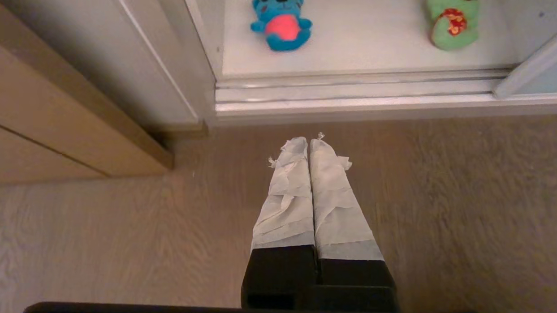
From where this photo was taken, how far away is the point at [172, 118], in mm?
694 millimetres
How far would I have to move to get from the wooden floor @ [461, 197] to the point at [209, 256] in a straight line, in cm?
62.6 centimetres
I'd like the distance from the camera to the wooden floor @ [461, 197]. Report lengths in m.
0.710 metres
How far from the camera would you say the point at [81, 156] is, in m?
0.585 metres
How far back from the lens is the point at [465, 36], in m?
0.704 metres
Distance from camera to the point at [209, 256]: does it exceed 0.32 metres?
yes
